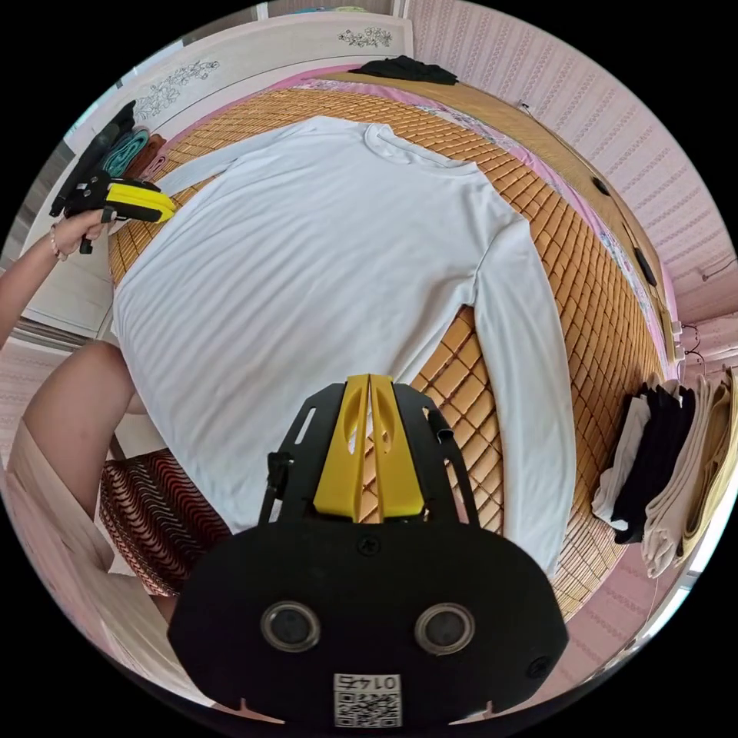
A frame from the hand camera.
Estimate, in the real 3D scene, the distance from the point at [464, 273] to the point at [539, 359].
My estimate is 133 mm.

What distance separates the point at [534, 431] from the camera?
199 mm from the camera.

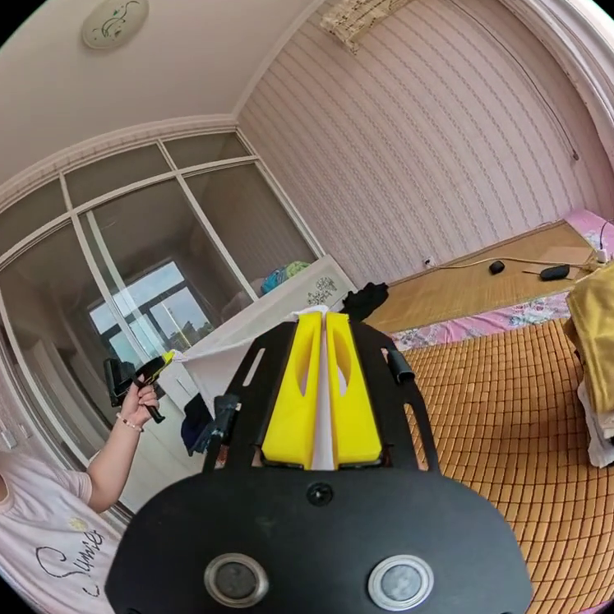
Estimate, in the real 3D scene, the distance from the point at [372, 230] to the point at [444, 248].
My estimate is 597 mm.

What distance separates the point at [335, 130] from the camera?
1485 mm from the camera.

